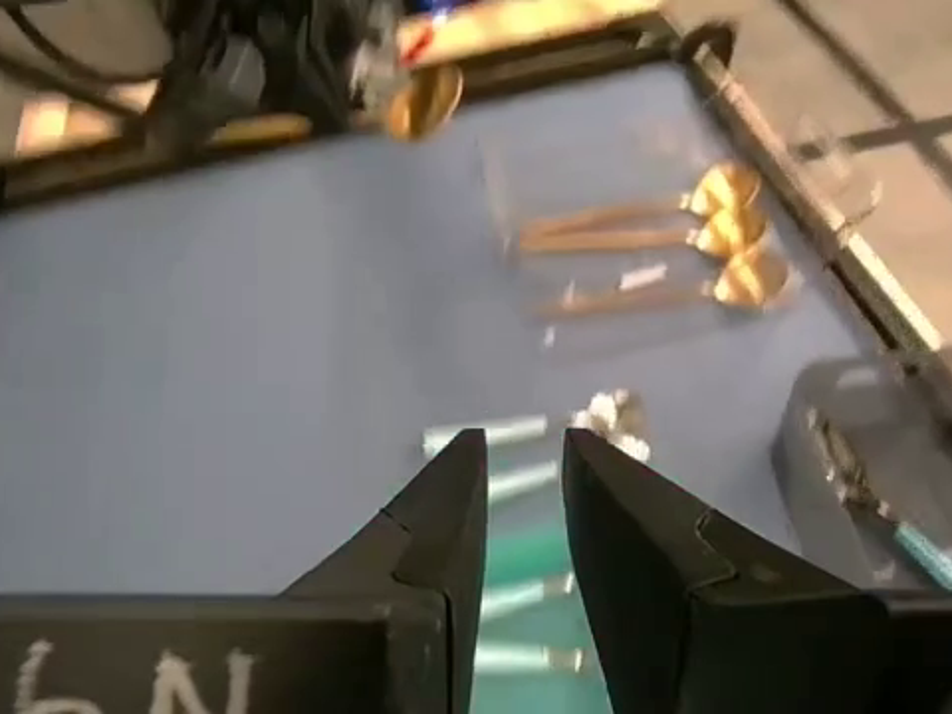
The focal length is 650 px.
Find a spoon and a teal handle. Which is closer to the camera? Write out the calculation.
Spoon: at (728, 187), depth ≈ 55.4 cm
Teal handle: at (941, 566), depth ≈ 37.6 cm
Depths: 37.6 < 55.4
Answer: teal handle
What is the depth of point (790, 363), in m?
0.48
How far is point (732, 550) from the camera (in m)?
0.07
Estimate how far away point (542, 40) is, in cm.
71.3
